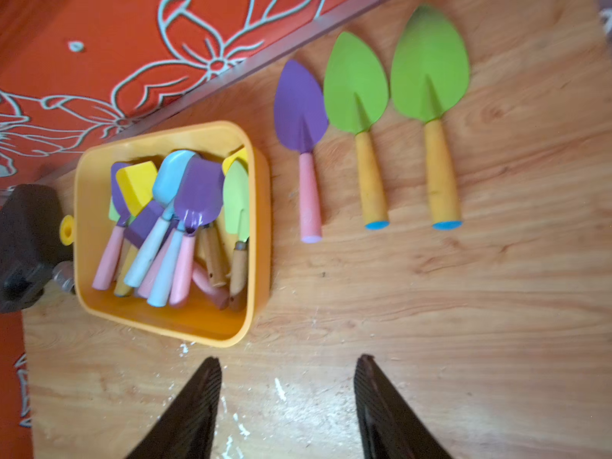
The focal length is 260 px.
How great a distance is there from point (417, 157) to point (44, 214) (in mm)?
717

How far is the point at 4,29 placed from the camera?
277 millimetres

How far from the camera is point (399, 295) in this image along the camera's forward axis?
0.965ft

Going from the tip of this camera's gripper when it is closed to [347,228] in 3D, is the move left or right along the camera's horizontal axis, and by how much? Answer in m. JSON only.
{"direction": "right", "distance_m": 0.055}

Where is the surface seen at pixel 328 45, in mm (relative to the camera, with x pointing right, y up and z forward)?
(27, 216, 322)

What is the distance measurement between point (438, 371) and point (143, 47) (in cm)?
52.5

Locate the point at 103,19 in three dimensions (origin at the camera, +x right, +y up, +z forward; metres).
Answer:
(-0.251, 0.242, 0.295)

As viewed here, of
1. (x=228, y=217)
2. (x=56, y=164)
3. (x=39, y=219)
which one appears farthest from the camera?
(x=56, y=164)

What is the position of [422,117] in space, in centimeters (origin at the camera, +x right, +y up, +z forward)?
(12.1, 11.0, 27.8)

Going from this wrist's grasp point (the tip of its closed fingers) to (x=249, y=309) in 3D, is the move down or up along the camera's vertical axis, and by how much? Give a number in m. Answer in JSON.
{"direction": "down", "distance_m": 0.033}

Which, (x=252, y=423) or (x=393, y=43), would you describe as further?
(x=252, y=423)

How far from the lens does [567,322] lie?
0.245m

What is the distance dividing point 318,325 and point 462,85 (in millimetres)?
291

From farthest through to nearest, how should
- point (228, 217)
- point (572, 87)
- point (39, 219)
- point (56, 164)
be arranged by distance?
point (56, 164)
point (39, 219)
point (228, 217)
point (572, 87)

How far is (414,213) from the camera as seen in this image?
28.8 centimetres

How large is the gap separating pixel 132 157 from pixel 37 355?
1.869ft

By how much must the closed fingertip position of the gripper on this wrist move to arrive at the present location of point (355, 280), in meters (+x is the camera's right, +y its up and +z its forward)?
(0.063, -0.007, 0.215)

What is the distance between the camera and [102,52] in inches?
13.10

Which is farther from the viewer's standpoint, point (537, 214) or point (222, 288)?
point (222, 288)

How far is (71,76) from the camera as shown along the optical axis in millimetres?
357

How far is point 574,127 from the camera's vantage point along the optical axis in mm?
241

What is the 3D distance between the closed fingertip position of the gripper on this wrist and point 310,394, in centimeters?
28.0

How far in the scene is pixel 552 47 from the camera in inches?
9.65

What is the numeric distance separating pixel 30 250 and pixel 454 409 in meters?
0.743

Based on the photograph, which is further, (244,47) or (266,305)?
(244,47)

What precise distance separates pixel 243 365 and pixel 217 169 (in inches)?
10.49

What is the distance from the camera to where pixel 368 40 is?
304 mm
